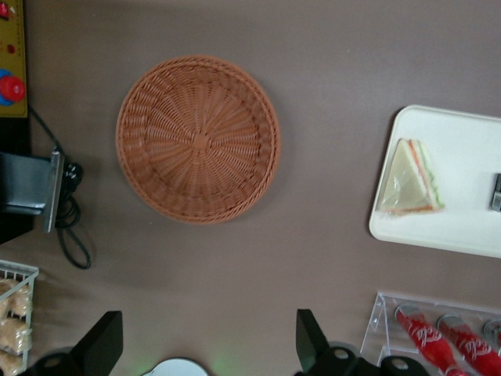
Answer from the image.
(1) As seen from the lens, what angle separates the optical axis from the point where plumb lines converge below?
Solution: 13°
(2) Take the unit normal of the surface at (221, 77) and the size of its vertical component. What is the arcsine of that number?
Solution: 29°
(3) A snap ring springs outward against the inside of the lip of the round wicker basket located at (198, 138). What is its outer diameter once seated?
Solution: 11 inches
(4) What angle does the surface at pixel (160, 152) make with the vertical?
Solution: 89°
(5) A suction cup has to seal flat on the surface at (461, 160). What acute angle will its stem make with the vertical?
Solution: 1°
